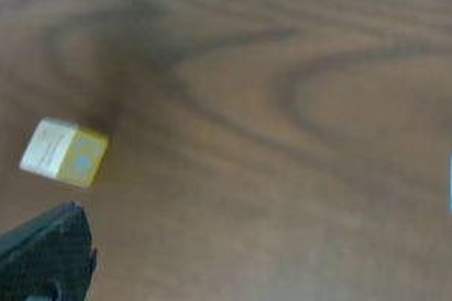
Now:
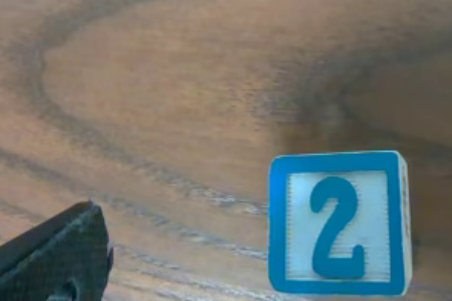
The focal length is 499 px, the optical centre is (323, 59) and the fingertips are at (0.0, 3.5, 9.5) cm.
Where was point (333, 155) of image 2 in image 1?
out of view
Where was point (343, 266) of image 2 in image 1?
out of view
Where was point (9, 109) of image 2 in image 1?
[273, 116]
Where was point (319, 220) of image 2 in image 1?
out of view
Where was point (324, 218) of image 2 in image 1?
out of view
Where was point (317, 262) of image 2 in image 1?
out of view
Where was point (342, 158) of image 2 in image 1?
out of view
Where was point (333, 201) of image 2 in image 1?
out of view
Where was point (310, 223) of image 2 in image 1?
out of view
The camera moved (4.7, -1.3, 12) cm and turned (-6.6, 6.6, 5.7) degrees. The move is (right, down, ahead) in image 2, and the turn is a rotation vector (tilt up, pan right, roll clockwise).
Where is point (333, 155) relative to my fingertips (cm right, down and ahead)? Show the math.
Same point in image 1: out of view, so can't triangulate
Depth by eye ≈ 11.1 cm
Right of the camera = (x - centre x) · depth / focal length = (333 - 323) · 11.1 / 499 = 0.2 cm
Down from the camera = (y - centre y) · depth / focal length = (155 - 59) · 11.1 / 499 = 2.1 cm
Offset = (right, down, depth) - fingertips = (0.2, 2.1, 11.1) - (0.0, 3.5, 9.5) = (0.2, -1.4, 1.6) cm
If I closed now, would that point be between the fingertips? no
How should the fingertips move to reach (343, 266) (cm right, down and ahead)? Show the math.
Same point in image 1: out of view, so can't triangulate
Depth by eye ≈ 10.4 cm
Right of the camera = (x - centre x) · depth / focal length = (343 - 323) · 10.4 / 499 = 0.4 cm
Down from the camera = (y - centre y) · depth / focal length = (266 - 59) · 10.4 / 499 = 4.3 cm
Offset = (right, down, depth) - fingertips = (0.4, 4.3, 10.4) - (0.0, 3.5, 9.5) = (0.4, 0.8, 0.9) cm
If I closed now, would that point be between the fingertips? maybe
